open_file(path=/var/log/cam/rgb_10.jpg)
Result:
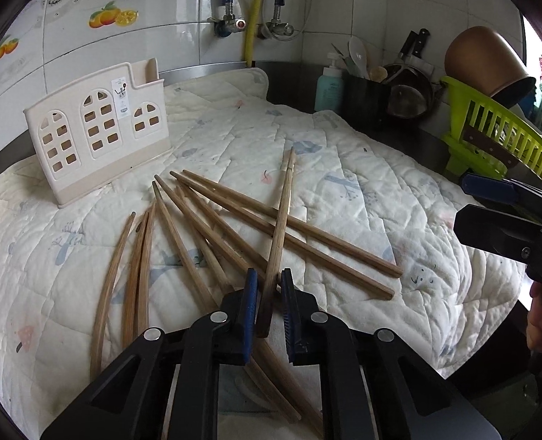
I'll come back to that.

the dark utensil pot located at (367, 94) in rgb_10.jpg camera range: 15.0 inches
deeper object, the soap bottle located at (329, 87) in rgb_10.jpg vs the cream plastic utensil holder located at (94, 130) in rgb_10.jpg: the soap bottle
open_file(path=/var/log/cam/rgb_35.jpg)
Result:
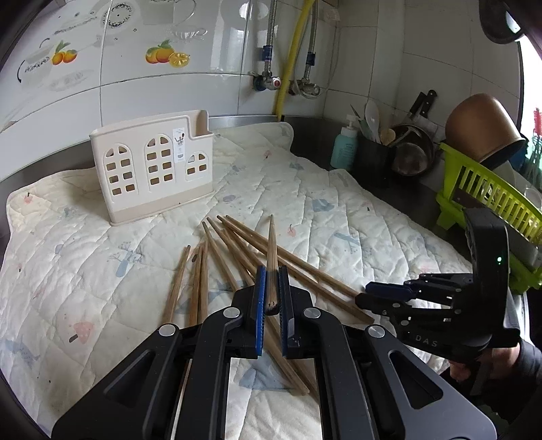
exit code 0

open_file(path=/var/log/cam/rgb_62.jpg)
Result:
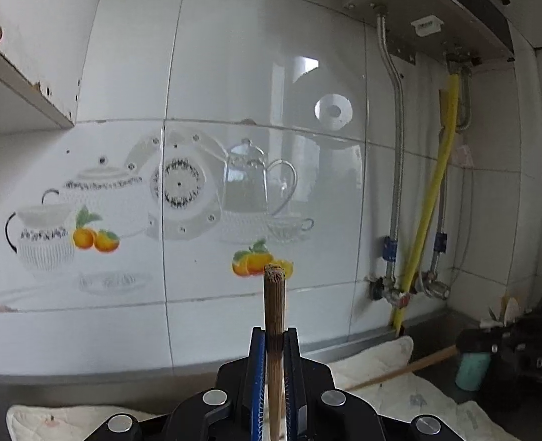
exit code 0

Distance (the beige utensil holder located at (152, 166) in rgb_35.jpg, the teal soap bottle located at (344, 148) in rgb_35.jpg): 18.5 inches
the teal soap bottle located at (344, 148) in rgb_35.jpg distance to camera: 20.7 inches
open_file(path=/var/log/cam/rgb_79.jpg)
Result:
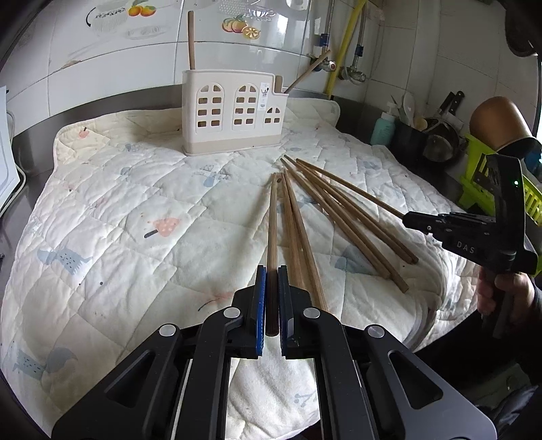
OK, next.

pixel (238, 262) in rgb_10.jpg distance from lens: 5.5 inches
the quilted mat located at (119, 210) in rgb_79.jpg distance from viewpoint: 7.4 inches
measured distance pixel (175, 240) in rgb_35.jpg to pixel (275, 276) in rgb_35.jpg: 7.1 inches
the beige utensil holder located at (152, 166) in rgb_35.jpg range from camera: 10.0 inches
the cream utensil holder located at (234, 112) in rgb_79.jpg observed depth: 12.0 inches
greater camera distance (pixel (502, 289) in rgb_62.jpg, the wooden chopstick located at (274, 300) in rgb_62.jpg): pixel (502, 289) in rgb_62.jpg
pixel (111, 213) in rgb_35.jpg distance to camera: 9.6 inches
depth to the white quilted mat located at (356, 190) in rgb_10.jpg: 8.6 inches
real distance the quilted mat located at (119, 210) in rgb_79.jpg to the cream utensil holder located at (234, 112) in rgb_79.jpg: 9.1 inches
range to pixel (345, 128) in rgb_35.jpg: 20.3 inches
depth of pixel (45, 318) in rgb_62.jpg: 13.1 inches
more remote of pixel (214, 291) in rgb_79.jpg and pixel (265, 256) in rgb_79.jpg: pixel (265, 256) in rgb_79.jpg
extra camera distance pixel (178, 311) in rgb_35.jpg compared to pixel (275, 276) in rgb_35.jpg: 1.9 inches
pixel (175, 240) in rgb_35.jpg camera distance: 9.8 inches
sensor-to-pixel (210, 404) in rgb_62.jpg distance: 2.7 inches
